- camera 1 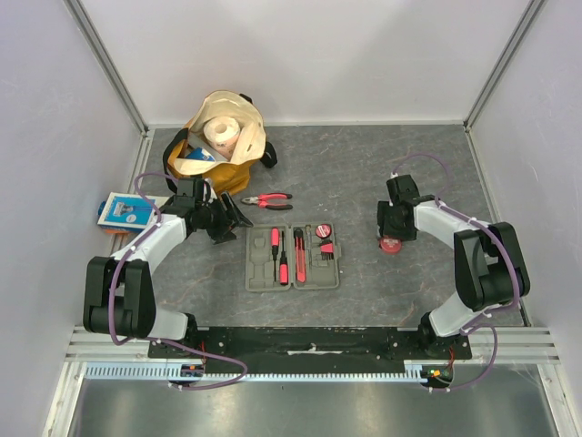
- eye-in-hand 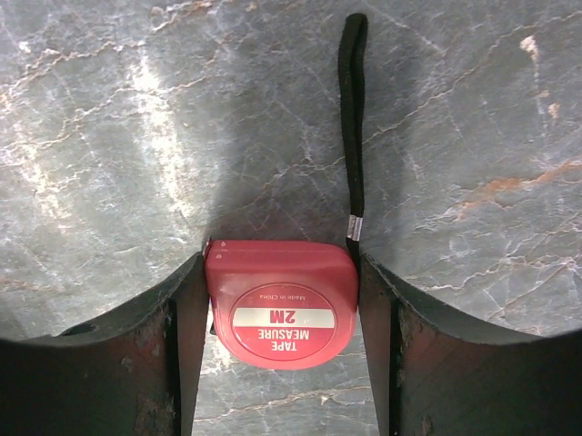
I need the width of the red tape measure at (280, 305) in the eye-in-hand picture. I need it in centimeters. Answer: 5.7 centimeters.
